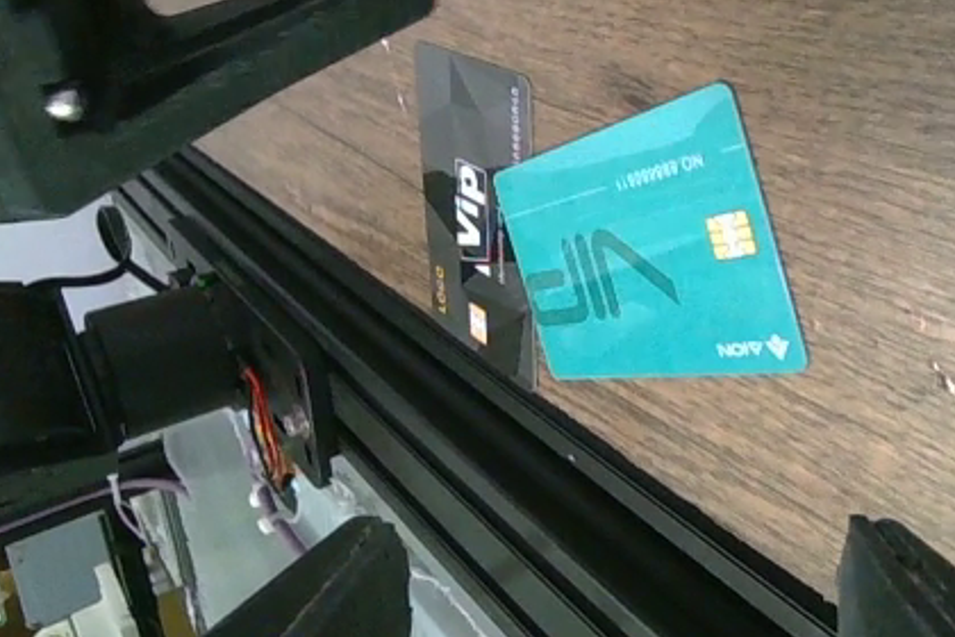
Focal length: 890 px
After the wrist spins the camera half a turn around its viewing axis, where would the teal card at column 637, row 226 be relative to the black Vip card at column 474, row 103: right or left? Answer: Left.
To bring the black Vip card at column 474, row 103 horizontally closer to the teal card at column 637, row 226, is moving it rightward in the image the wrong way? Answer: No.
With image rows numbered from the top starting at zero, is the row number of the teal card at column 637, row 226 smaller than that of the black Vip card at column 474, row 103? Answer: No.
